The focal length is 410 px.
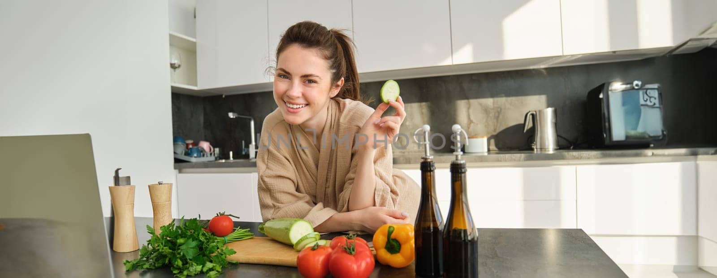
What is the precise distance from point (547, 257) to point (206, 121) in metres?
3.52

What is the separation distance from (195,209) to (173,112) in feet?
3.00

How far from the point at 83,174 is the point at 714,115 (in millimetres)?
3504

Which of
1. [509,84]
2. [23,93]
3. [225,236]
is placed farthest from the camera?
[509,84]

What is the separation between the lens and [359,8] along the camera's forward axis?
2.98m

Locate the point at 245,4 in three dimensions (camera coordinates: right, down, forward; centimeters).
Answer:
(-91, -108, 328)

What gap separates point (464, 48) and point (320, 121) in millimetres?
1618

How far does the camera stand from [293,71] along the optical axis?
4.37 feet

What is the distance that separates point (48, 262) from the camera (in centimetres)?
54

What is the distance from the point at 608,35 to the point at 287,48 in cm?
219

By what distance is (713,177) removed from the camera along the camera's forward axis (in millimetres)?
2123

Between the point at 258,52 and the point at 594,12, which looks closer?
the point at 594,12

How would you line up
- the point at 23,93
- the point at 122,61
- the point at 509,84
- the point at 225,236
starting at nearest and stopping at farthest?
the point at 225,236 → the point at 23,93 → the point at 122,61 → the point at 509,84

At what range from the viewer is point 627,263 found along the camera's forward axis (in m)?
2.44

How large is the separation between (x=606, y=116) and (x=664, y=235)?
2.49 feet

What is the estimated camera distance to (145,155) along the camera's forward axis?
2.75 meters

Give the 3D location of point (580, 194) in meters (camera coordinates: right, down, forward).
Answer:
(1.31, 0.33, 2.41)

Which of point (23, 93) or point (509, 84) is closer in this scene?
point (23, 93)

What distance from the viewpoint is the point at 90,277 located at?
1.84 ft

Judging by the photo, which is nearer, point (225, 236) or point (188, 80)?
point (225, 236)

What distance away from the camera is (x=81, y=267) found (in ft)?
1.83

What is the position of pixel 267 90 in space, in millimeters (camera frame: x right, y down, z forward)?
(-809, -427, 3631)

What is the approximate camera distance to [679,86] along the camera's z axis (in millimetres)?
2801
